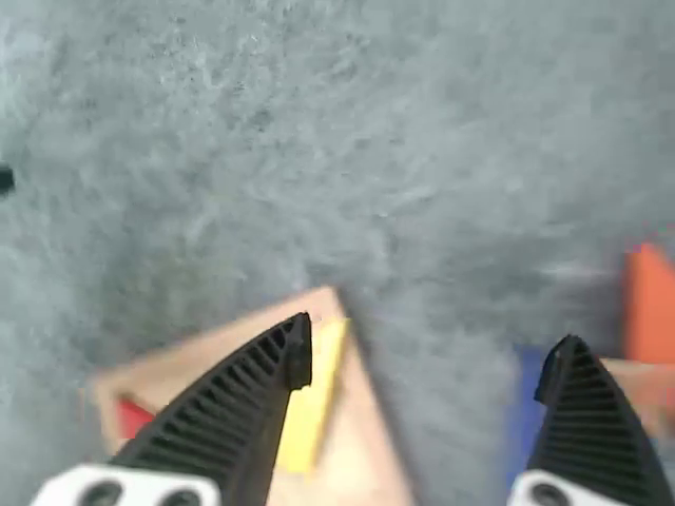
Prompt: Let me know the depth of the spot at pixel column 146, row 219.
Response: 252 millimeters

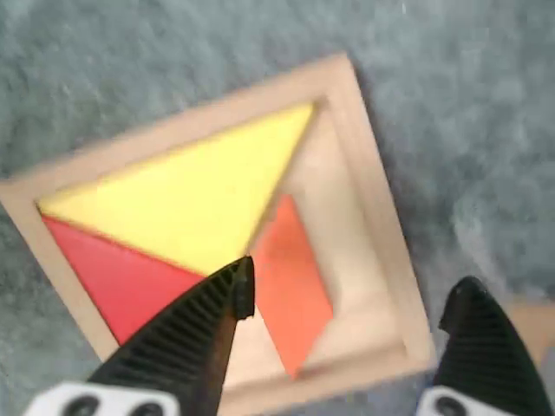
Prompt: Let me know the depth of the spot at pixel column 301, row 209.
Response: 145 millimeters

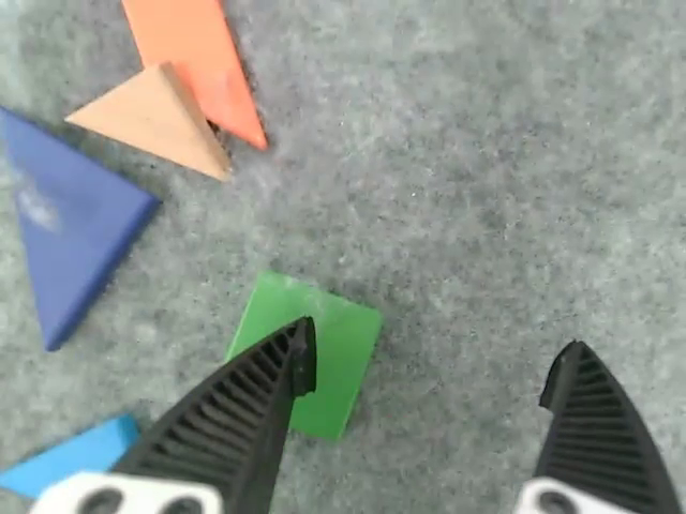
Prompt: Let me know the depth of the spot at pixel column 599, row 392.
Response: 100 millimeters

